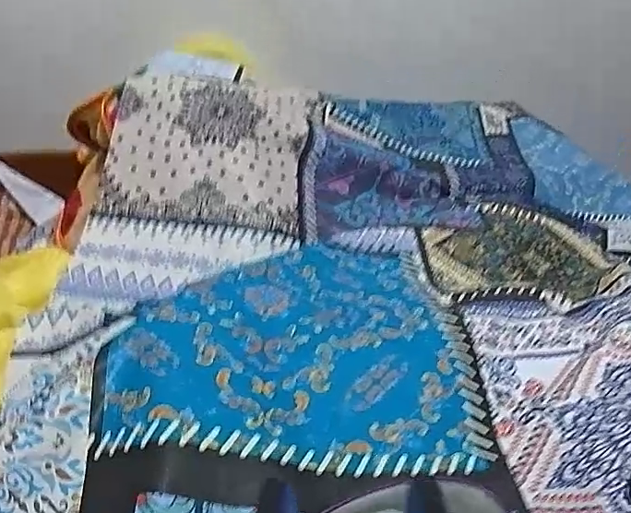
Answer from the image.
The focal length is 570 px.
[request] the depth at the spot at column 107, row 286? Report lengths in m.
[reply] It's roughly 0.499 m from the lens.
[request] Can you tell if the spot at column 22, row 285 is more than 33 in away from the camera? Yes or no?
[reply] No.
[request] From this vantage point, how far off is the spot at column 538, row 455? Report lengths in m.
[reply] Close to 0.286 m.
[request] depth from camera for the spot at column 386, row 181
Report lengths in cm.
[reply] Estimated at 71.2 cm.
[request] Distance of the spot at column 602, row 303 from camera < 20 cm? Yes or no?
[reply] No.
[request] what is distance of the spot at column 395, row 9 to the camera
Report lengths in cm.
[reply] About 140.7 cm.
